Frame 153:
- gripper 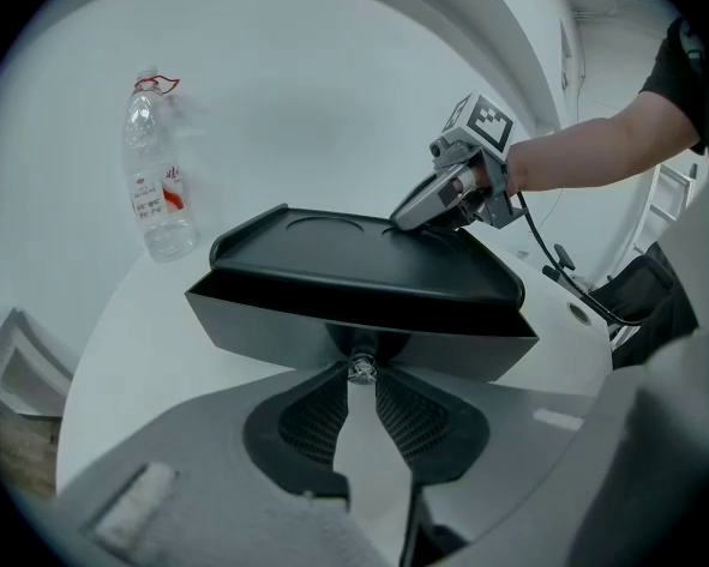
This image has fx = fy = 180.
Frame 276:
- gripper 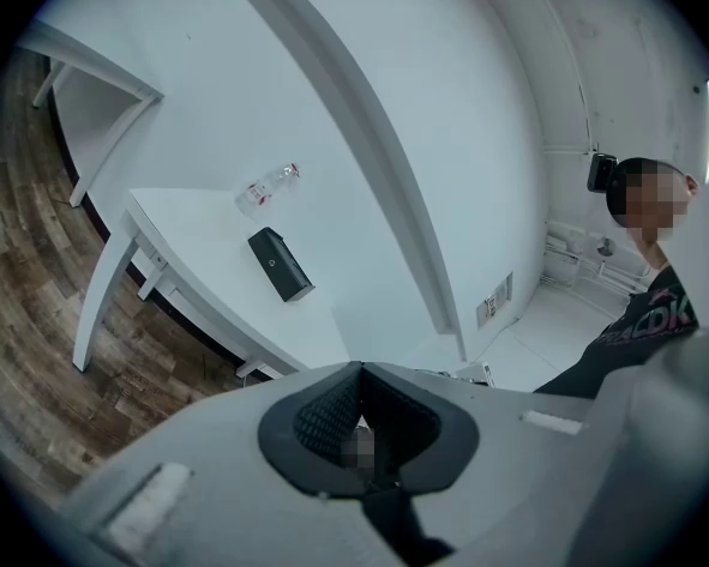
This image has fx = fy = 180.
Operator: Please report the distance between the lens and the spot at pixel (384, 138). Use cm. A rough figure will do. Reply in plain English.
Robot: Close to 70 centimeters.
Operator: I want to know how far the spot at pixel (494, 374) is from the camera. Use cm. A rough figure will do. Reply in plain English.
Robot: I'd say 158 centimeters.
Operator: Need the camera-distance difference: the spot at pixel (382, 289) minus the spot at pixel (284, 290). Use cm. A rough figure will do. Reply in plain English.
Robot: I'd say 61 centimeters.
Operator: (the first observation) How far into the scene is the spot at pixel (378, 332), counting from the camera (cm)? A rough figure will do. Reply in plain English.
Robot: 11 centimeters from the camera.
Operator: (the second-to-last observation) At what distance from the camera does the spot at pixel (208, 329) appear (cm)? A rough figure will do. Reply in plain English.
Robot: Somewhere near 12 centimeters.
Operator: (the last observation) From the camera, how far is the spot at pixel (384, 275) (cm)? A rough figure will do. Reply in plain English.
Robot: Estimated at 109 centimeters.
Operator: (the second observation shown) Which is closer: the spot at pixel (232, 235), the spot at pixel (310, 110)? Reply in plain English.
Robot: Should be the spot at pixel (232, 235).
